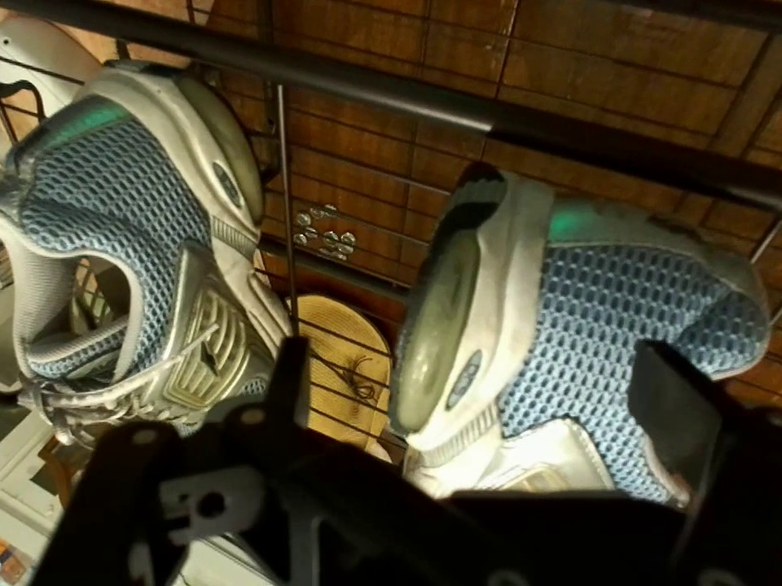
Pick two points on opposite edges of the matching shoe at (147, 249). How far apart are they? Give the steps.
Physical size: about 12.1 cm
Endpoints: (15, 300), (263, 205)
Size in pixels = sqrt((263 - 15)^2 + (300 - 205)^2) = 266 px
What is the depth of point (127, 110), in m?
0.24
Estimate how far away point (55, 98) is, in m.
0.69
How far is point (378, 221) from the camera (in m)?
0.71
